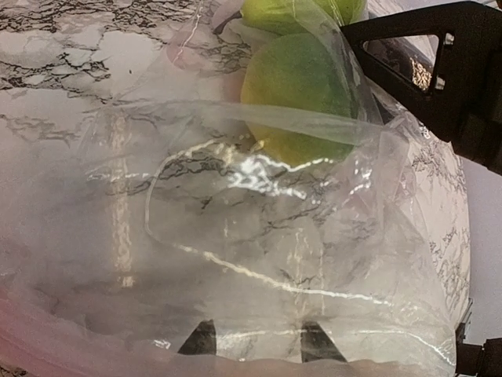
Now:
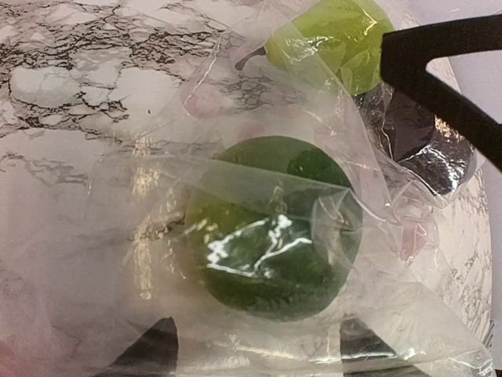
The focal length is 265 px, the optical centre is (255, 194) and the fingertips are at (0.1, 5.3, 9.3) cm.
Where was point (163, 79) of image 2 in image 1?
[145, 42]
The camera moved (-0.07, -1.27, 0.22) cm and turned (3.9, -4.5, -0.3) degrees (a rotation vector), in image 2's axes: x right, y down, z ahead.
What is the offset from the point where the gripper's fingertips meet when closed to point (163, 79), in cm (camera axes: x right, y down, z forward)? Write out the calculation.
In image 1: (145, 42)
Lens distortion: too large to triangulate
Estimated depth ~ 12.4 cm
Right of the camera ~ -4.8 cm
Down from the camera ~ -6.0 cm
From the fingertips = (right, down, depth) - fingertips = (-4.8, -6.0, 12.4) - (0.1, 5.3, 9.3) = (-4.9, -11.3, 3.1) cm
Is that point where the fingertips would close? no
